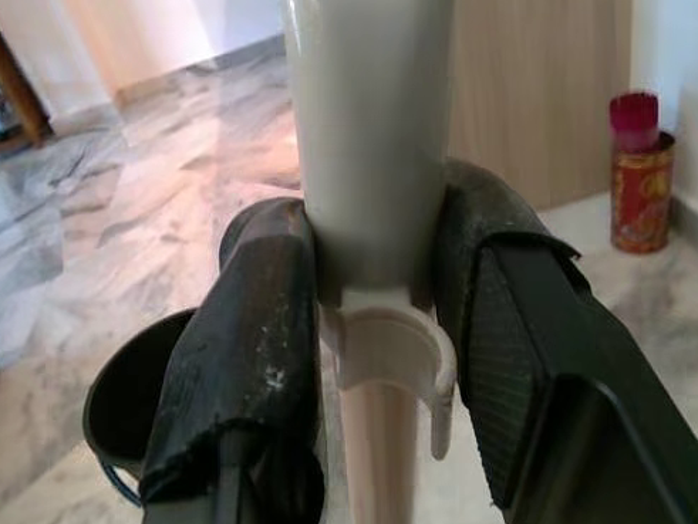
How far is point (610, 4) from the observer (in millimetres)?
1050

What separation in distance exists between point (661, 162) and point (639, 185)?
5.5 cm

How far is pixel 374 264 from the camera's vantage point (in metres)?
0.084

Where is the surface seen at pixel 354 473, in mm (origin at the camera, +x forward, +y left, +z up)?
(126, -1, -45)

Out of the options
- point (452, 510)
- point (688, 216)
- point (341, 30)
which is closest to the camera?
point (341, 30)

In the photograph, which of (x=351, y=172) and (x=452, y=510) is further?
(x=452, y=510)

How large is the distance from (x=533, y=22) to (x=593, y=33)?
125 millimetres

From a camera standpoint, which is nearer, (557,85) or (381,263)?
(381,263)

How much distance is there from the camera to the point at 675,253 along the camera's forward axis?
114.4cm

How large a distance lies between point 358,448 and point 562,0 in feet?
3.661

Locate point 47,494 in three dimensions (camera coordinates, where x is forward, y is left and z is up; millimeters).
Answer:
(1099, 572, -441)

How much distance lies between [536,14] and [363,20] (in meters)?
1.117

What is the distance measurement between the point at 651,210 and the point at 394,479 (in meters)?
1.131

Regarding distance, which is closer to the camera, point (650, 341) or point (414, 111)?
point (414, 111)

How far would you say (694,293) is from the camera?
1.062m

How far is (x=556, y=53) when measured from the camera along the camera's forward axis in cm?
109.6

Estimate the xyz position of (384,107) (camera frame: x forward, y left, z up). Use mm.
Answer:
(70, -4, 19)

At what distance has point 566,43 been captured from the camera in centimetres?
108.5

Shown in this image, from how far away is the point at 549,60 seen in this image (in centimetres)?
110.4

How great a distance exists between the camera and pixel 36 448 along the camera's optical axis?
3.938ft

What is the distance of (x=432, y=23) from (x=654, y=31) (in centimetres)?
117.3

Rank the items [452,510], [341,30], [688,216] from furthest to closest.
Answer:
1. [688,216]
2. [452,510]
3. [341,30]

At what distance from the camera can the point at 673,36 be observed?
995 mm
